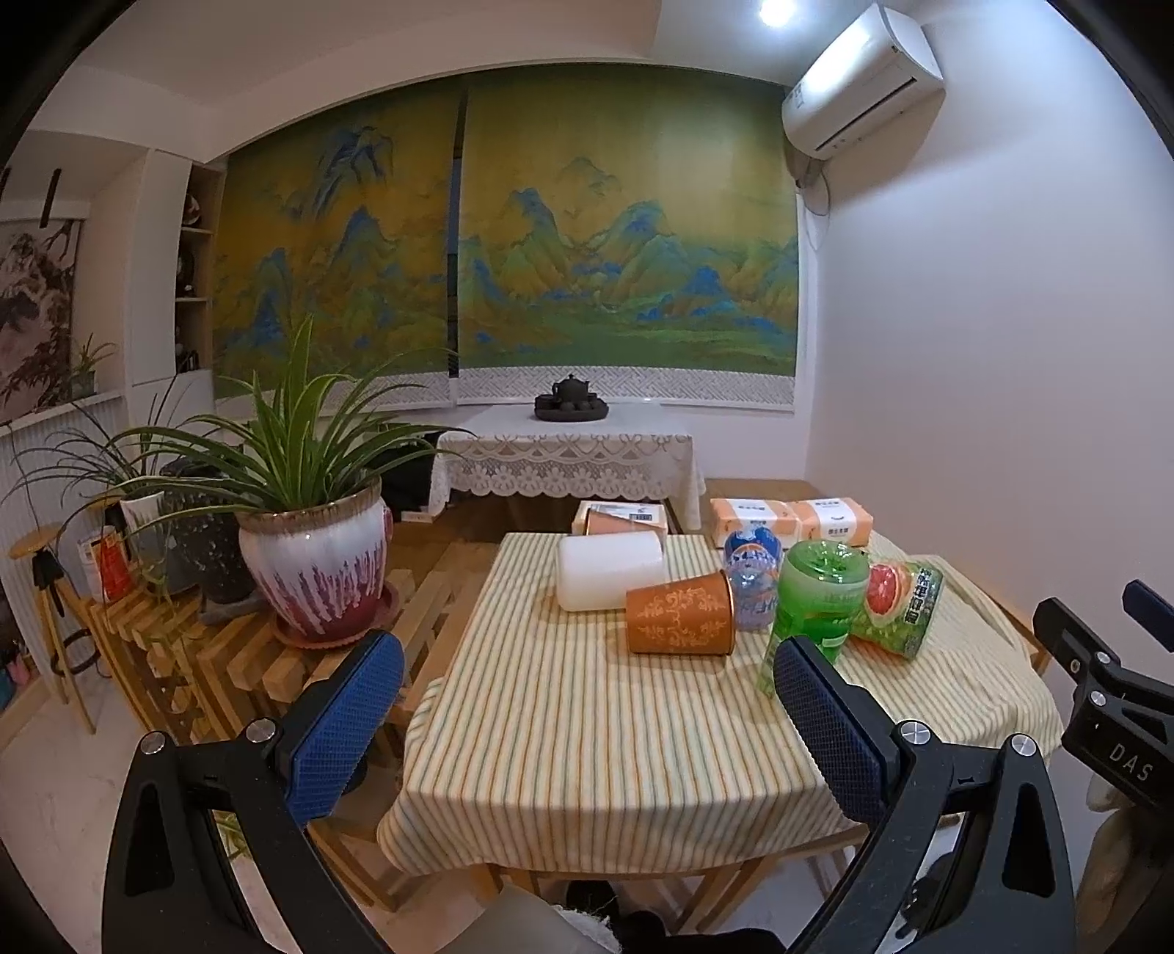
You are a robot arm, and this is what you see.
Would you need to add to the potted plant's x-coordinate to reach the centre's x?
yes
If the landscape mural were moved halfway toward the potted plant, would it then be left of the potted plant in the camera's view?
no
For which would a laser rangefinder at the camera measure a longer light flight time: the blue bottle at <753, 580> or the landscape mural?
the landscape mural
